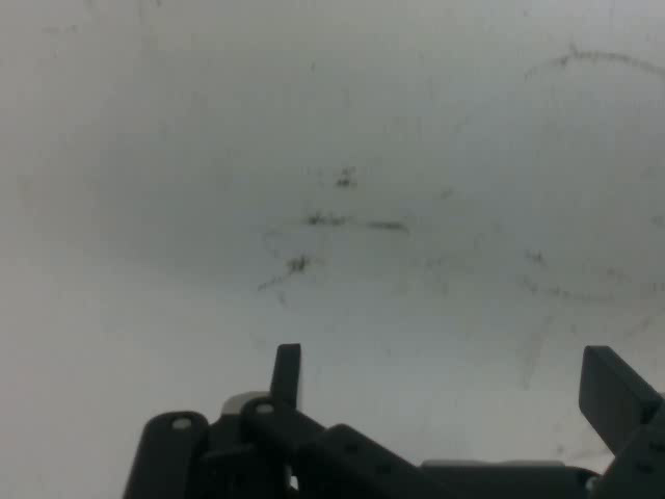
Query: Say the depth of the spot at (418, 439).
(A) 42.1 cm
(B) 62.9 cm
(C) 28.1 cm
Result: C
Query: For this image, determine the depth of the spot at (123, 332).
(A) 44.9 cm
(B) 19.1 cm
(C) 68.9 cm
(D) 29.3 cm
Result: D
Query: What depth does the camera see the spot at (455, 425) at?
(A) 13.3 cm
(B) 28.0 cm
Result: B
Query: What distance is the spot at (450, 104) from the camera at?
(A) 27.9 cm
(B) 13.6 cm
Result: A
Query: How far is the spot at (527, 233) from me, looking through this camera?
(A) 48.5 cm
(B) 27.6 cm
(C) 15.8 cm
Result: B
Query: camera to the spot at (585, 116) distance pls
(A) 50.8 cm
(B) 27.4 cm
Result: B
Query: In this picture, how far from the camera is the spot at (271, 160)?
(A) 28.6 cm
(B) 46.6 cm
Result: A
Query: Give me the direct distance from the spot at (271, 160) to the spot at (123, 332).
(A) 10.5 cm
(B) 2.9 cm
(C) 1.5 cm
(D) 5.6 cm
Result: A
